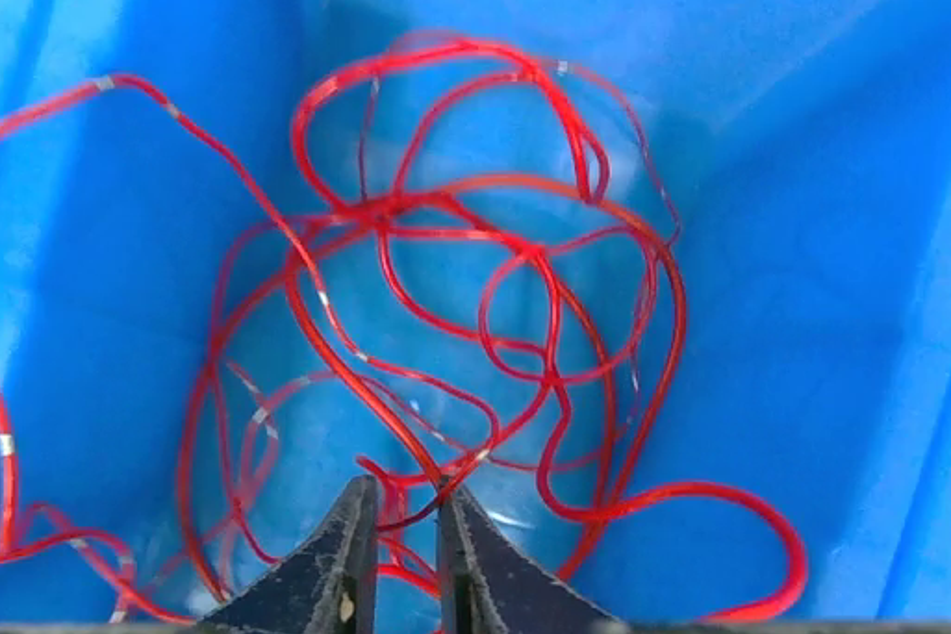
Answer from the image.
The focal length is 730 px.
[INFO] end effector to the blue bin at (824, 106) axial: 2.8 in.
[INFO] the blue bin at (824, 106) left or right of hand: Right.
